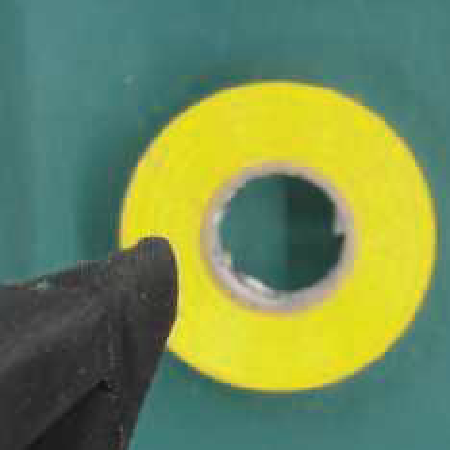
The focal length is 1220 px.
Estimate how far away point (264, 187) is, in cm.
31.1
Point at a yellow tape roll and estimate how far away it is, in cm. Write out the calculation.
Pixel: (250, 335)
Edges: (218, 92), (348, 373)
Size in pixels = sqrt((348 - 218)^2 + (373 - 92)^2) = 310 px
Real size ≈ 7.5 cm
Distance from the camera = focal length * real size / size in pixels = 1220 * 7.5 / 310 = 29.5 cm
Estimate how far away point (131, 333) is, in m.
0.148
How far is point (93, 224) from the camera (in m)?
0.311
